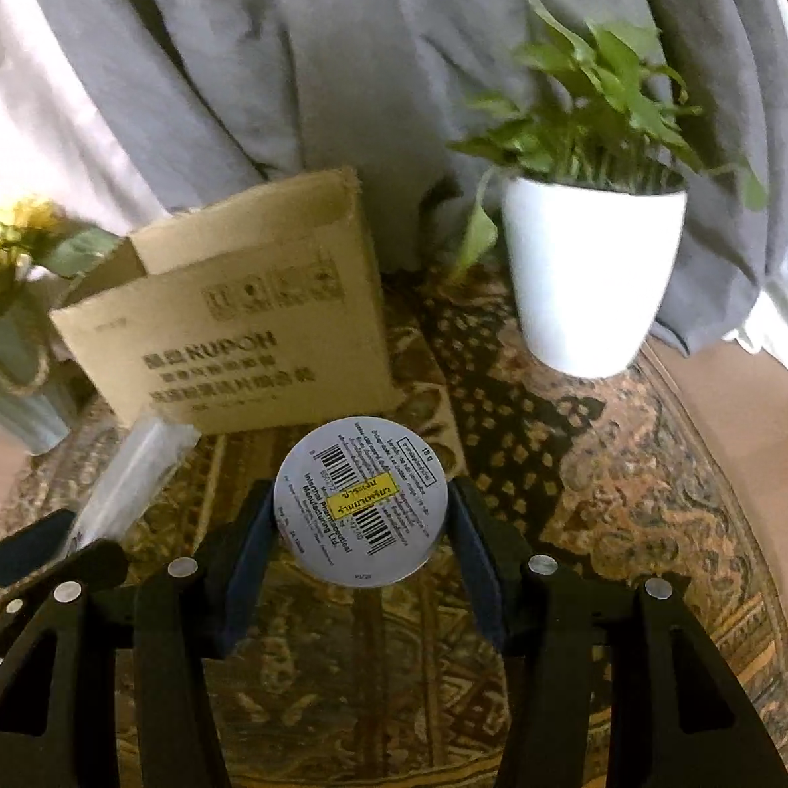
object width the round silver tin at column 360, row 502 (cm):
4.6
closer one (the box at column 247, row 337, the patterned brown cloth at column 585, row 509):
patterned brown cloth
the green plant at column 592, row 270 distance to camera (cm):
21.5
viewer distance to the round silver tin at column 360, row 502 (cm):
10.3
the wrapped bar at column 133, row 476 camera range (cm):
11.5
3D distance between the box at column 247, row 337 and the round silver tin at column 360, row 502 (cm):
17.3
